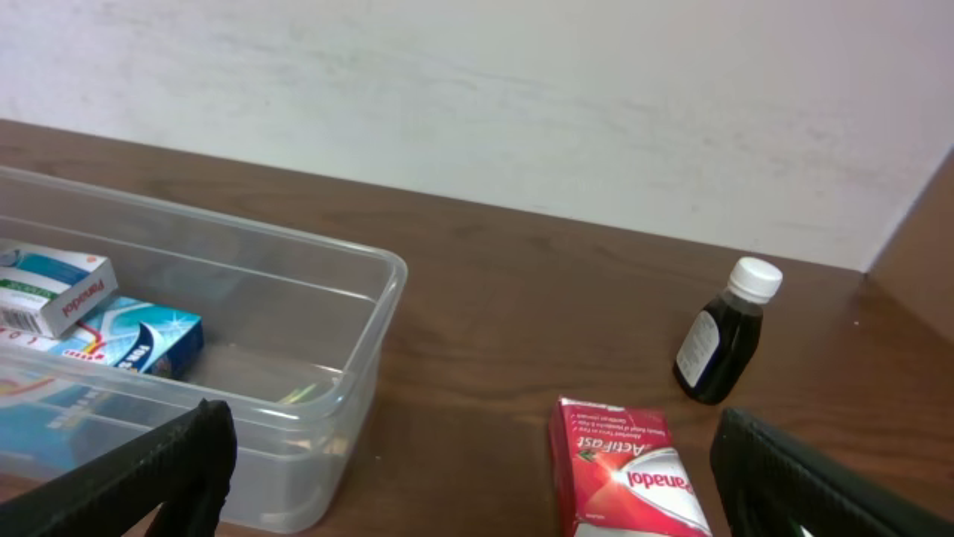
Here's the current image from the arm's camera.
Is the TCP nearer the red ActiFast box at (623, 490) or the white cap?
=> Go with the red ActiFast box.
how far is the white box at (57, 282) away from the gripper tips
=> Close to 11.4 inches.
